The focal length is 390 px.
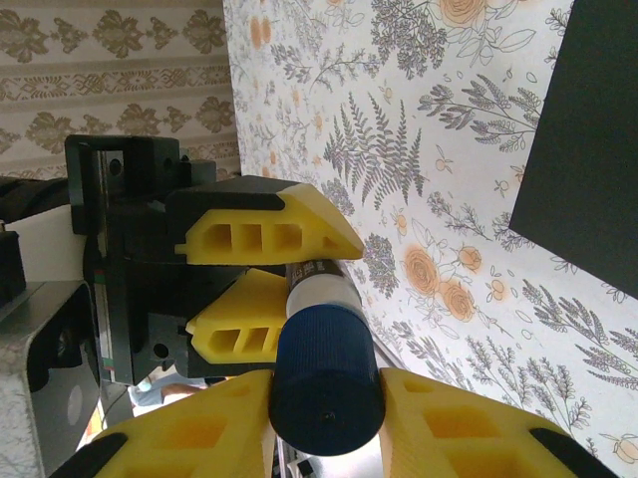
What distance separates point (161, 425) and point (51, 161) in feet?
2.433

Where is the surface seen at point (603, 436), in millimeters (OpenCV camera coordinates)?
(148, 104, 202)

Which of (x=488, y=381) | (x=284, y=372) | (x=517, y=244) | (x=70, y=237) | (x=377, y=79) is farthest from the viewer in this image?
(x=377, y=79)

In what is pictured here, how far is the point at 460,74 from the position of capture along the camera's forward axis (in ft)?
0.752

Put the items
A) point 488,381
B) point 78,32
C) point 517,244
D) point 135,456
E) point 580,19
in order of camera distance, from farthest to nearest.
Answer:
point 78,32
point 488,381
point 517,244
point 580,19
point 135,456

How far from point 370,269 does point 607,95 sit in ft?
0.823

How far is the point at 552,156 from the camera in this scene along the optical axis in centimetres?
18.9

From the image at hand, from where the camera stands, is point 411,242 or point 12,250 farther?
point 411,242

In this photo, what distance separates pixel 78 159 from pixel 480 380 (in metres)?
0.277

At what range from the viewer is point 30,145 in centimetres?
62.6

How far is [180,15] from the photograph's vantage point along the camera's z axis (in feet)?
2.107

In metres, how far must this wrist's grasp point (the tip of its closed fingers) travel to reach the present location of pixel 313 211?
0.063

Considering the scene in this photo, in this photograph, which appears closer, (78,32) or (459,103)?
(459,103)

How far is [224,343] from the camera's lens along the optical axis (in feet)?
0.477

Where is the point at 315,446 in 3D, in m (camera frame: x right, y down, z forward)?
(-0.001, 0.045, 0.084)

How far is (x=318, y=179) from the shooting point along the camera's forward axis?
0.439m

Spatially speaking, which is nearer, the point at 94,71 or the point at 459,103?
the point at 459,103

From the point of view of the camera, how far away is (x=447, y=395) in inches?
2.92

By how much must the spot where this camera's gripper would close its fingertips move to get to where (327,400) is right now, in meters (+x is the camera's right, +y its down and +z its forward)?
(0.000, -0.002, -0.013)

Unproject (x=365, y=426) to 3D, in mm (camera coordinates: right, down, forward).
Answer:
(9, 40, 83)

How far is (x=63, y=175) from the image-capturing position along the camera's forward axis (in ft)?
2.183

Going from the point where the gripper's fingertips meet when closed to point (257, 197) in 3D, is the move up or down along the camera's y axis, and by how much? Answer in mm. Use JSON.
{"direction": "up", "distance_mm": 49}

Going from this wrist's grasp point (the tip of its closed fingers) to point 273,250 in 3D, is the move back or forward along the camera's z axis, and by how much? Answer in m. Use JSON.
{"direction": "forward", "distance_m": 0.044}

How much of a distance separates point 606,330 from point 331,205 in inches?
5.91

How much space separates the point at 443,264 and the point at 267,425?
0.229 m

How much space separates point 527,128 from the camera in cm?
19.9

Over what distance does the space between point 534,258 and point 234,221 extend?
16.9 centimetres
